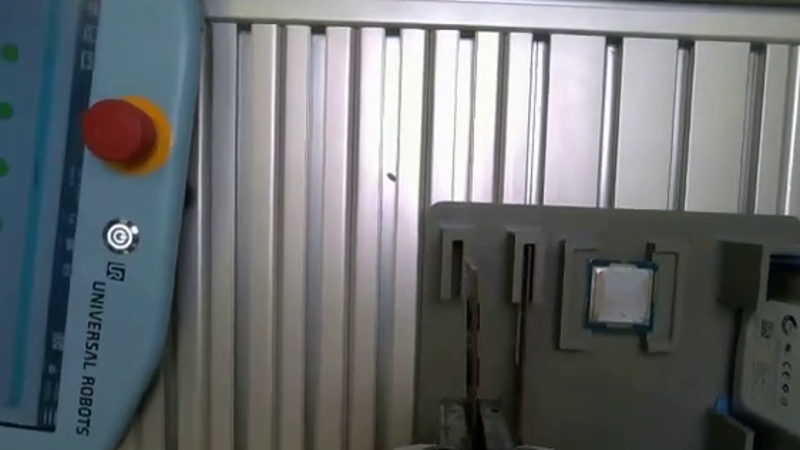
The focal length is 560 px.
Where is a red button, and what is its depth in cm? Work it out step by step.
Pixel: (120, 133)
Edge pixels: (118, 100), (118, 163)
Size in the image = 163 - 100 = 63 px
Physical size ~ 2.8 cm
Depth = focal length * physical size / size in the image = 560 * 2.8 / 63 = 24.9 cm
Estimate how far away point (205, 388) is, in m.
0.32
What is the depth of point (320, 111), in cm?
30.5
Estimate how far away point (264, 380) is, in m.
0.31
